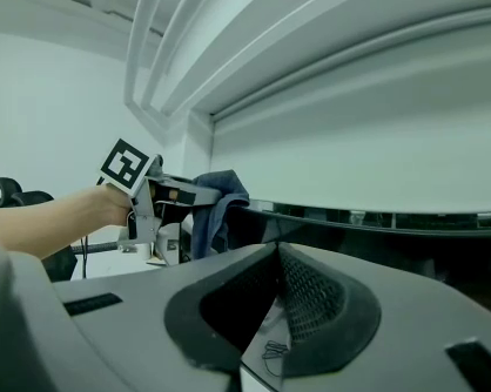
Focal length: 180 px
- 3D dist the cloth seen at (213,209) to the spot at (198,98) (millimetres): 1079
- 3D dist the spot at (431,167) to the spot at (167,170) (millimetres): 1874
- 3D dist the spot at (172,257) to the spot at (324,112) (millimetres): 875
